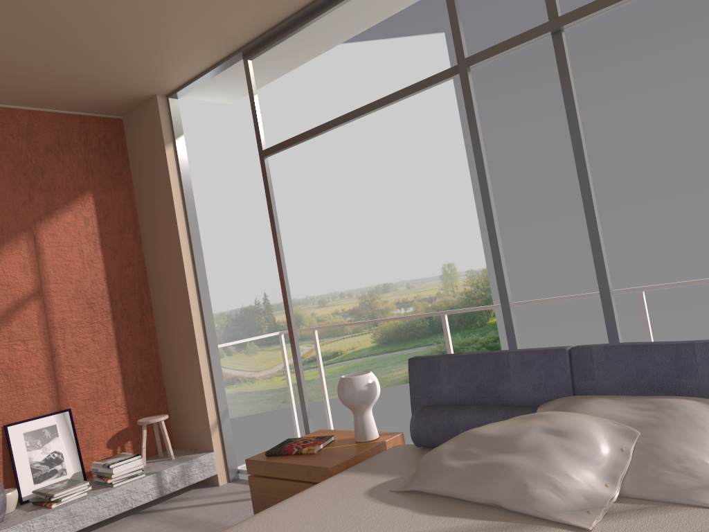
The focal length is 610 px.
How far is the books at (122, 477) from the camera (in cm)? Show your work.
Endpoints: (94, 481), (144, 474)
Real span ≈ 37.0 cm
Span in pixels = √((144 − 94)² + (481 − 474)²) = 50 px
Depth = focal length × real span ÷ span in pixels = 610 × 37.0 ÷ 50 = 451.4 cm
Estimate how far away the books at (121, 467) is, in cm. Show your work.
Endpoints: (92, 472), (143, 460)
Real span ≈ 37.7 cm
Span in pixels = √((143 − 92)² + (472 − 460)²) = 52 px
Depth = focal length × real span ÷ span in pixels = 610 × 37.7 ÷ 52 = 442.2 cm
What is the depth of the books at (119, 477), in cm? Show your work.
Endpoints: (94, 481), (144, 473)
Real span ≈ 36.7 cm
Span in pixels = √((144 − 94)² + (481 − 473)²) = 51 px
Depth = focal length × real span ÷ span in pixels = 610 × 36.7 ÷ 51 = 439.0 cm
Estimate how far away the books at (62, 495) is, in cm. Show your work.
Endpoints: (30, 501), (91, 488)
Real span ≈ 42.7 cm
Span in pixels = √((91 − 30)² + (501 − 488)²) = 62 px
Depth = focal length × real span ÷ span in pixels = 610 × 42.7 ÷ 62 = 420.1 cm
